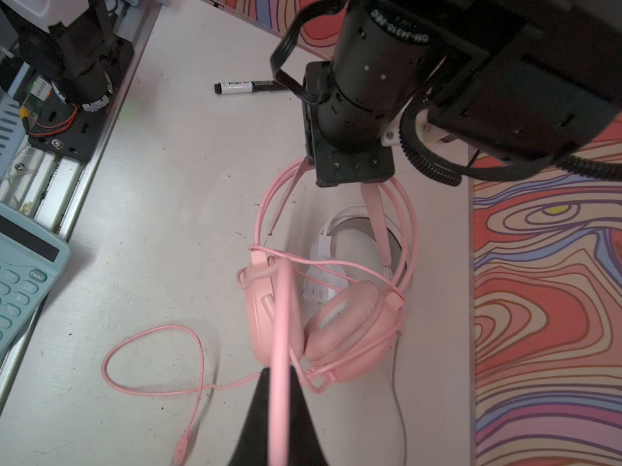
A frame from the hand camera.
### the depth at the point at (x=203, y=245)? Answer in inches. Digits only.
15

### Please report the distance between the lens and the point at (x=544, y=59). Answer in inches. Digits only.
5

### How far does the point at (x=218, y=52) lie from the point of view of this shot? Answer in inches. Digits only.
18

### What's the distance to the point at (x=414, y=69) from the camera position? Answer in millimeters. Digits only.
138

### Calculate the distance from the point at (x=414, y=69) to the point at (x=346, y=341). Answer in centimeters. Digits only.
20

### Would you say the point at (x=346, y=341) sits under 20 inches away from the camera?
Yes

